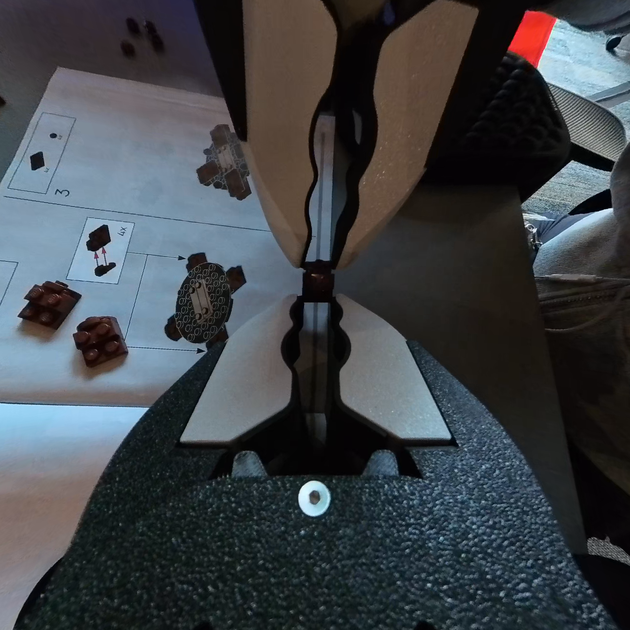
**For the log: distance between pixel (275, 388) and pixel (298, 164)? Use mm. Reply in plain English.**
Around 77 millimetres, point to point.

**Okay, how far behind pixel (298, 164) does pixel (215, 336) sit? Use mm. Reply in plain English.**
About 42 millimetres.

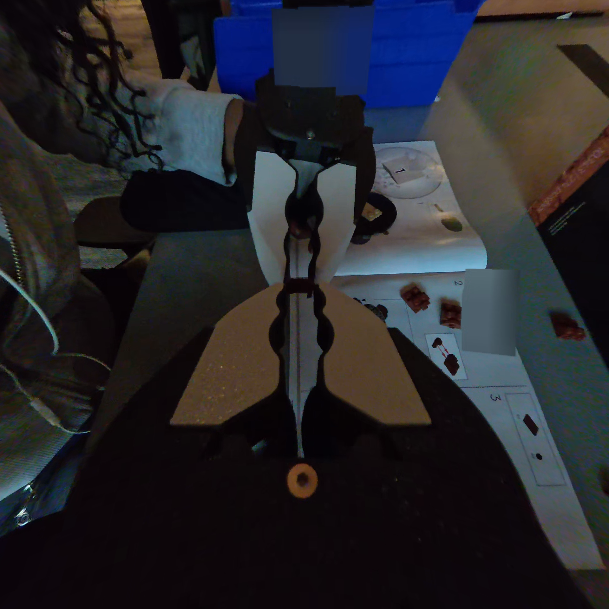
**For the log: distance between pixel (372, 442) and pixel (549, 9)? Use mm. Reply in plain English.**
Around 804 millimetres, point to point.

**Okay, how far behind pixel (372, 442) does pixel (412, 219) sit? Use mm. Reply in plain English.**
About 205 millimetres.

